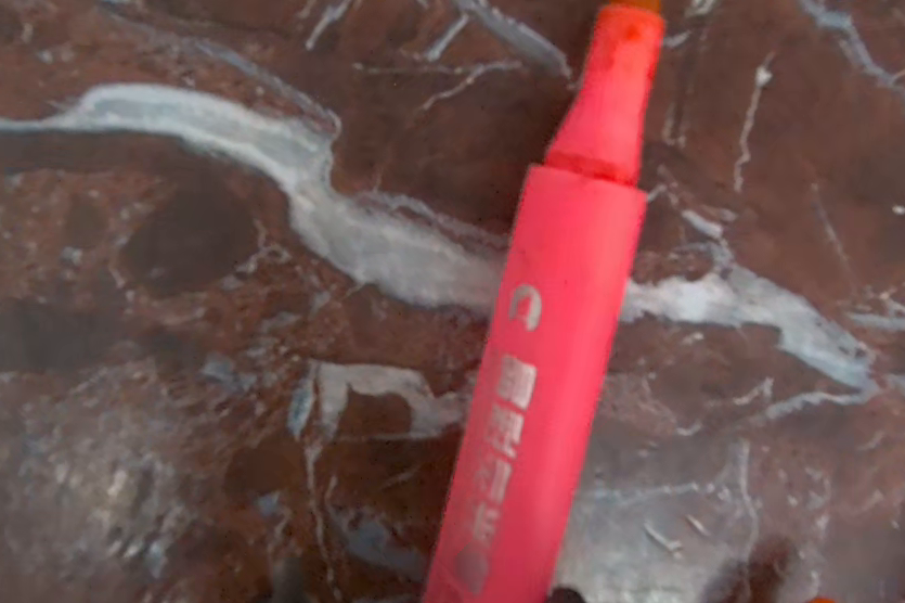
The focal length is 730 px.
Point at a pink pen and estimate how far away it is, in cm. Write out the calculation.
Location: (583, 203)
Endpoints: (472, 401), (589, 430)
Apparent span = √((589 - 472)² + (430 - 401)²) = 121 px
Real span ≈ 1.4 cm
Depth = focal length · real span / apparent span = 730 · 1.4 / 121 = 8.4 cm
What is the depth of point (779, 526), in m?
0.105
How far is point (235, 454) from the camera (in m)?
0.097
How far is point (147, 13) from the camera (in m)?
0.091
